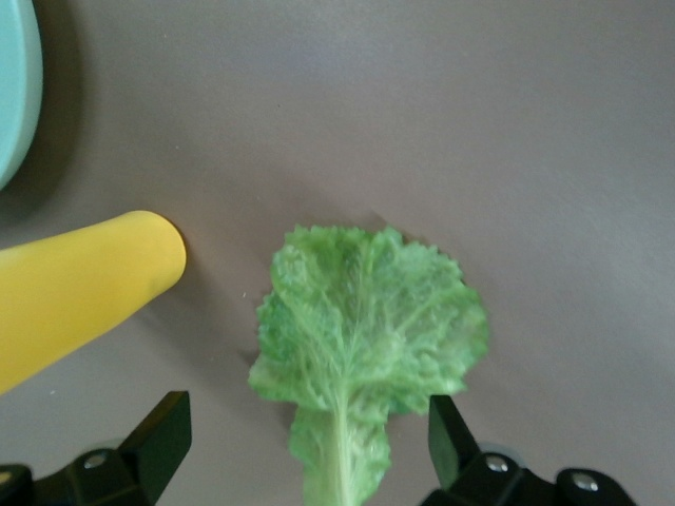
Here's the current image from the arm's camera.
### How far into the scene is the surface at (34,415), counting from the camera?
28.4 centimeters.

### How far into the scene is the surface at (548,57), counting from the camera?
17.1 centimeters.

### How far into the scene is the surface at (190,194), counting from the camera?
21.7 centimeters.

